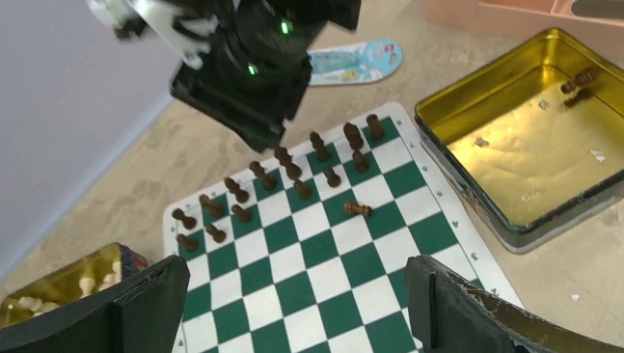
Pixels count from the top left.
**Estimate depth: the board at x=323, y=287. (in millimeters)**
Roughly 406 mm

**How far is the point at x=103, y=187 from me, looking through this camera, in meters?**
Roughly 0.62 m

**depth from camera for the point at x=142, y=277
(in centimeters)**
Roughly 11 cm

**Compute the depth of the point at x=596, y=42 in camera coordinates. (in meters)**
Roughly 0.43 m

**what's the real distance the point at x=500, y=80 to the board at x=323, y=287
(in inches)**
Roughly 11 in

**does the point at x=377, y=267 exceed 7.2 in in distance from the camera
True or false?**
True

